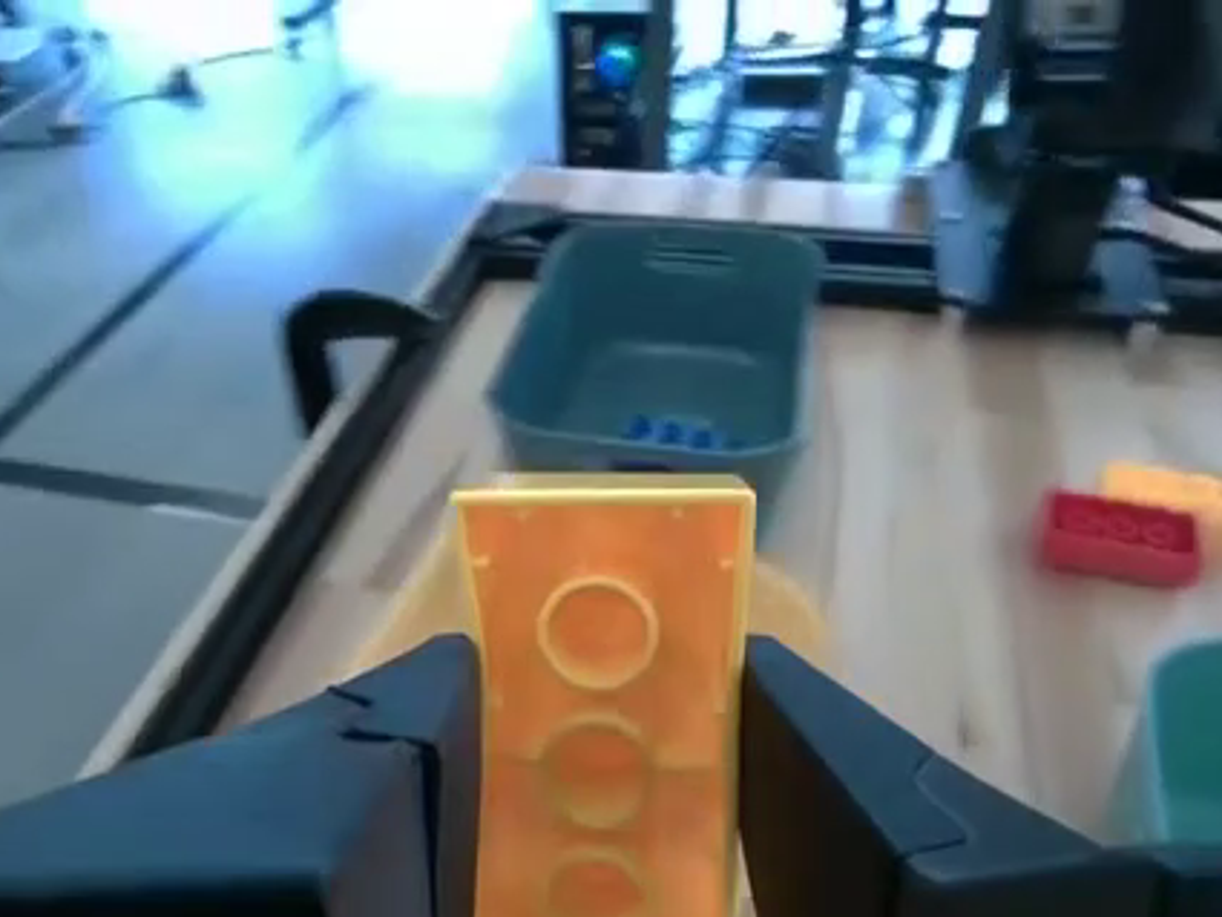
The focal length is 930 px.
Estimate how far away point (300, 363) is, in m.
0.567
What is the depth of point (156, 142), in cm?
282.0
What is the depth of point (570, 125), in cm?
234.7
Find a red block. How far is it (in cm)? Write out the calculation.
Position in the image: (1119, 541)
Endpoints: (1114, 579), (1126, 505)
Size in pixels = sqrt((1126 - 1114)^2 + (579 - 505)^2) = 75 px
Physical size: about 3.4 cm
Distance = focal length * physical size / size in pixels = 930 * 3.4 / 75 = 42.2 cm
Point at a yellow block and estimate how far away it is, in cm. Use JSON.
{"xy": [1214, 498], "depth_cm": 41.2}
